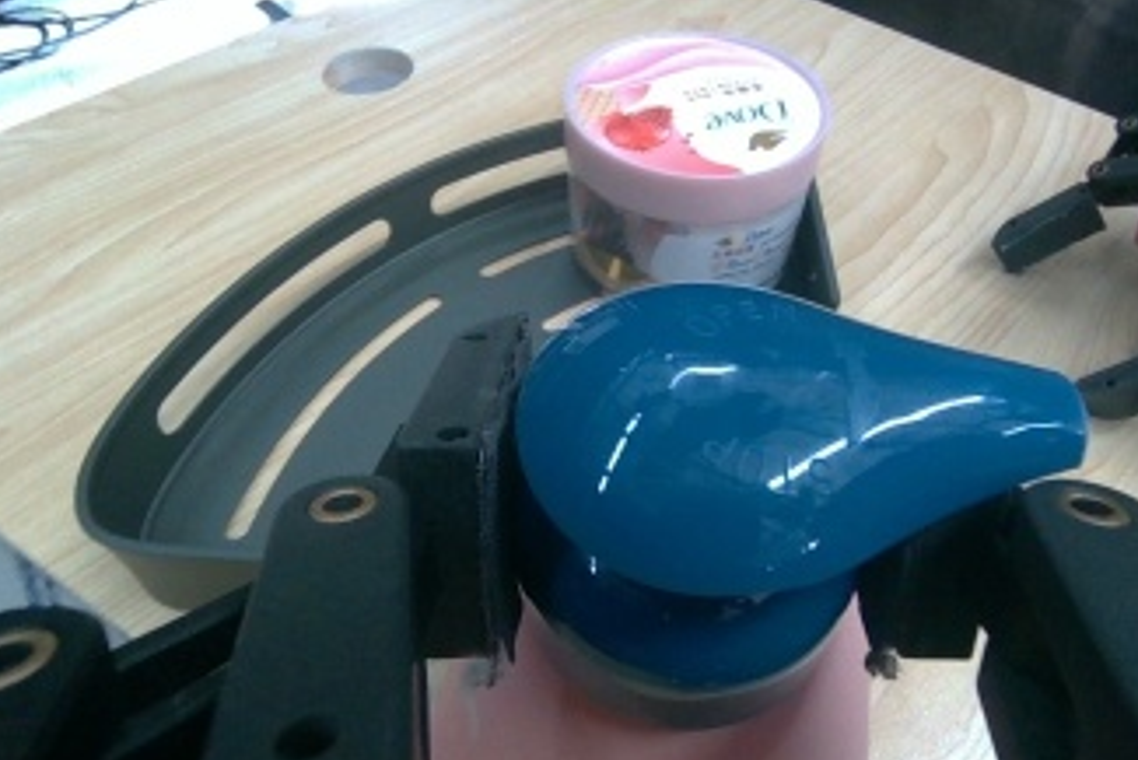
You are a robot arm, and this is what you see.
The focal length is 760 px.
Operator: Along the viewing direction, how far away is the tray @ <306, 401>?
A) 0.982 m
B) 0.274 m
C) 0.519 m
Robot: B
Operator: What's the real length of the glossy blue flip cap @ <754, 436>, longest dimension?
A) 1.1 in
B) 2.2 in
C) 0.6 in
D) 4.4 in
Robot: B
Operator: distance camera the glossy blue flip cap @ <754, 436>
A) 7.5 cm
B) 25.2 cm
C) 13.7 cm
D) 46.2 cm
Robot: A
